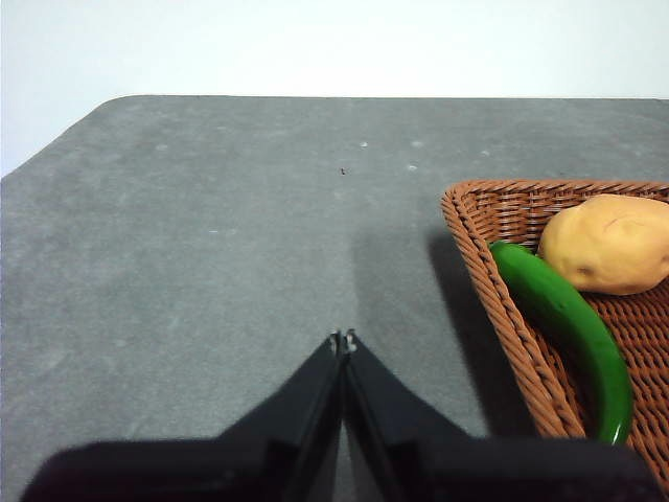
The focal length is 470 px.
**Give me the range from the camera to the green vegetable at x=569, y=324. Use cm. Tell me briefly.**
Maybe 25.8 centimetres.

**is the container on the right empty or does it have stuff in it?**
It has two items in it.

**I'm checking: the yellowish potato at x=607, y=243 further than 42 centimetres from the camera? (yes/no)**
No

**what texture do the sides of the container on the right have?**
woven, wicker-like strands

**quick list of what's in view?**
basket, long green vegetable, yellowish potato, grey surface, gripper

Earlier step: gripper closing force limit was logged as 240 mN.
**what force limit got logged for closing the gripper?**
240 mN

